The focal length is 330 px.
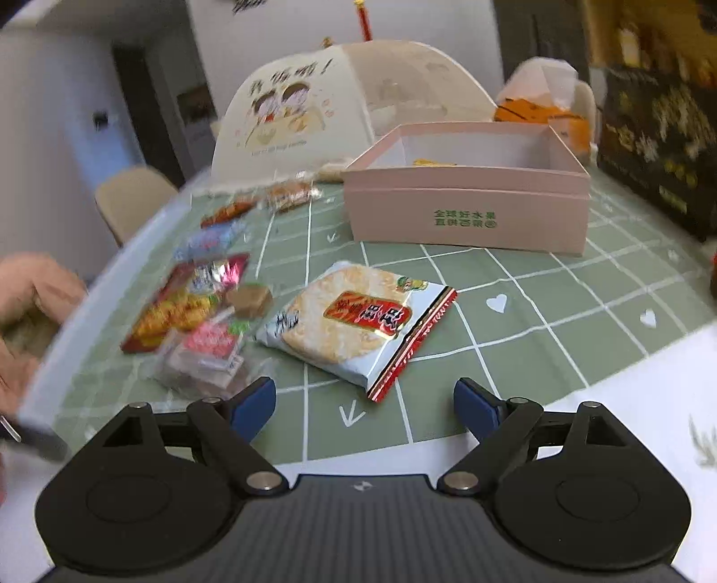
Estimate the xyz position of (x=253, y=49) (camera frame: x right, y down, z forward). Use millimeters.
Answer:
(-641, -1492, 1463)

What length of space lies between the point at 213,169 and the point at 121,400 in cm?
52.5

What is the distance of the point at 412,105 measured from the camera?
648 millimetres

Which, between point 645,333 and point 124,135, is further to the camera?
point 124,135

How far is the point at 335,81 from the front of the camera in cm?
46.0

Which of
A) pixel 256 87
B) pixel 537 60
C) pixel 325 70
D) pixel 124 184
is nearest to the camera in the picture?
pixel 537 60

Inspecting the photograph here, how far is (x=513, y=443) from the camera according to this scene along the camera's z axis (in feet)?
0.229

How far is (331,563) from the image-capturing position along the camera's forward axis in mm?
35

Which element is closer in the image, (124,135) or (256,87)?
(256,87)

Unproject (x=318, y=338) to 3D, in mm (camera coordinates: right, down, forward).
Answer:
(-25, 20, 185)

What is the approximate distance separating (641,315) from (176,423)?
0.252m

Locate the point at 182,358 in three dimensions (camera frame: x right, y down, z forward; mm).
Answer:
(-122, 37, 199)

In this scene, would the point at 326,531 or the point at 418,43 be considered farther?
the point at 418,43

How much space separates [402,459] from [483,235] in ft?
0.604

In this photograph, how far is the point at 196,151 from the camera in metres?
3.461

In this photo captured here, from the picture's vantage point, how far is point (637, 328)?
15.7 centimetres

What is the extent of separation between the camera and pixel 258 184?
52.3 centimetres

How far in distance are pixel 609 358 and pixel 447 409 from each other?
10.0 cm

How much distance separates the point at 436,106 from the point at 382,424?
0.700 m

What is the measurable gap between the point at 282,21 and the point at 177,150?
264.6cm

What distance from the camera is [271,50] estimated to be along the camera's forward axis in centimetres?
148.4

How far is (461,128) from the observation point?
0.365 meters

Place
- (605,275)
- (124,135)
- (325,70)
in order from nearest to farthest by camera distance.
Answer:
(605,275) < (325,70) < (124,135)
